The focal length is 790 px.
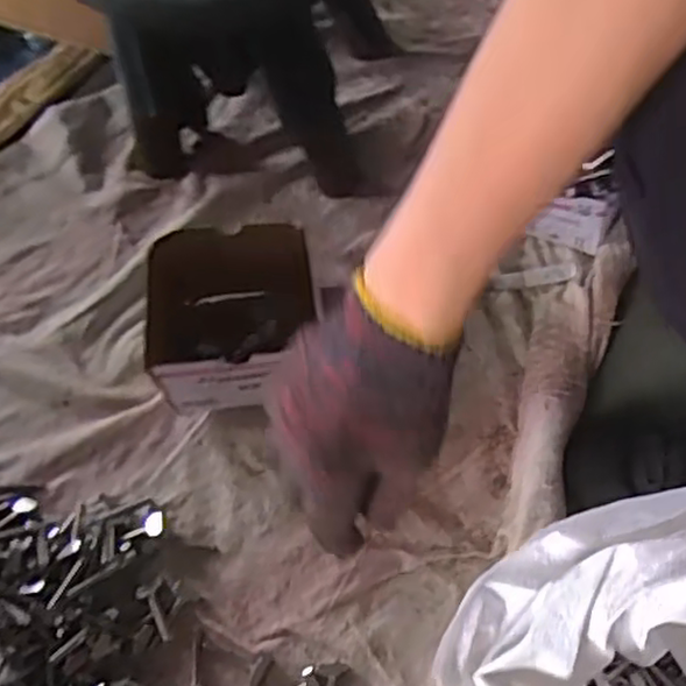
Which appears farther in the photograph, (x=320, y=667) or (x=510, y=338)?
(x=510, y=338)

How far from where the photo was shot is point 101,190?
0.916 metres

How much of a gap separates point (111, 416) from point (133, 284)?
0.416 ft

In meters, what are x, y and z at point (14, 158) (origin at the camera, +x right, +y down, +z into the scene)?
(-0.327, -0.175, 0.949)

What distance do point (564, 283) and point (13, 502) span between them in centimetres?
53.8

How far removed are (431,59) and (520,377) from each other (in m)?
0.402

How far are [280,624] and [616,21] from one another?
51.8 cm

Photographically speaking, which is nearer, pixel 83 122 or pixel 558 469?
pixel 558 469

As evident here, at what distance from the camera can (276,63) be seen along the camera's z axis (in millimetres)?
804

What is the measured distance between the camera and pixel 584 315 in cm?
72.9

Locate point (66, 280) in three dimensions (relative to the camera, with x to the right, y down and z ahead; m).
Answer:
(-0.260, -0.050, 0.864)

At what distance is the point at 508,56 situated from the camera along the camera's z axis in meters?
0.320

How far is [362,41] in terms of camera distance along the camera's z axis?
923mm

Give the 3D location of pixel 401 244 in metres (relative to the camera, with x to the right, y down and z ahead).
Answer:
(0.027, -0.038, 0.341)

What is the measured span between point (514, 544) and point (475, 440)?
0.119m

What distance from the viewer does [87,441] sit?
76.3cm

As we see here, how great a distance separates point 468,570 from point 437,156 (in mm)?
409

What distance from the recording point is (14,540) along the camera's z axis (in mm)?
699

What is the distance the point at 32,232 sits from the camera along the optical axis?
903 millimetres

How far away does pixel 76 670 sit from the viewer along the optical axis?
2.106 ft

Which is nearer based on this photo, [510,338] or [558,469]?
[558,469]

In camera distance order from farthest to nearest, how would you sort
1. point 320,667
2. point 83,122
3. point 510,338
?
point 83,122 → point 510,338 → point 320,667

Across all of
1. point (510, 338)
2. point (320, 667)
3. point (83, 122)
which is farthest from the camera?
point (83, 122)
